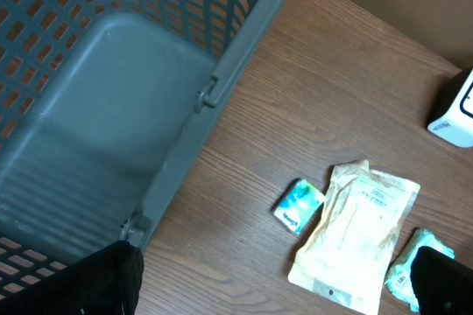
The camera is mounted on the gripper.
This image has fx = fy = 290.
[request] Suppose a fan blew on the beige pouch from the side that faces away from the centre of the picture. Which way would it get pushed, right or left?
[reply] left
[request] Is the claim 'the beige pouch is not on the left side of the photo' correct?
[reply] yes
